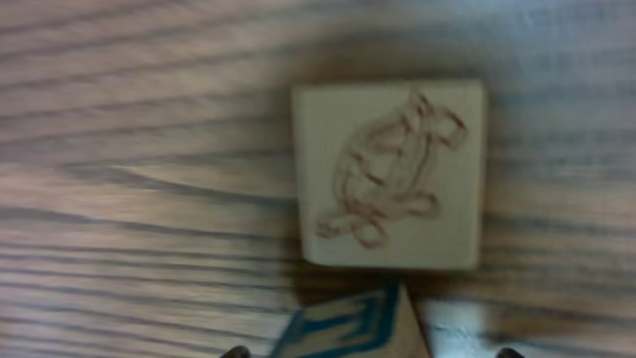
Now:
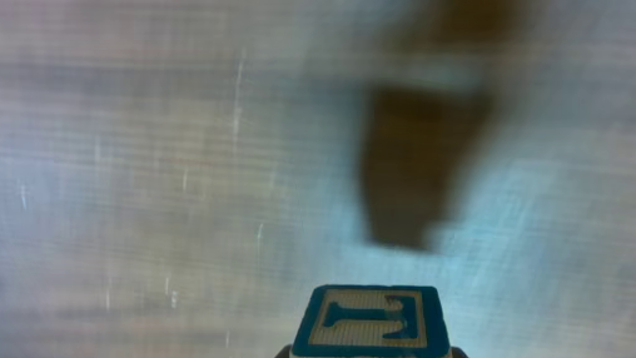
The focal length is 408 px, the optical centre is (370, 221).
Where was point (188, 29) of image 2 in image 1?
out of view
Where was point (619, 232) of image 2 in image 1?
out of view
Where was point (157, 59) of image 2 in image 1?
out of view
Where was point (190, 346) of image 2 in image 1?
out of view
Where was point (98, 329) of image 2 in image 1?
out of view
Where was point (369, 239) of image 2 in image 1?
out of view
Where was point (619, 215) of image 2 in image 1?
out of view
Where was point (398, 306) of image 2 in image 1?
on the gripper
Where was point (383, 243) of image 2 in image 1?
out of view
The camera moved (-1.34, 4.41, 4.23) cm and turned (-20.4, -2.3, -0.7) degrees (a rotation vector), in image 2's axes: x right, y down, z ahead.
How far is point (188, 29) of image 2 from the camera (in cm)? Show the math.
Match in image 1: out of view, so can't triangulate
Depth by eye ≈ 9.1 cm
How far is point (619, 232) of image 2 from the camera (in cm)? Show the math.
Match in image 1: out of view, so can't triangulate
Depth by eye ≈ 10.2 cm
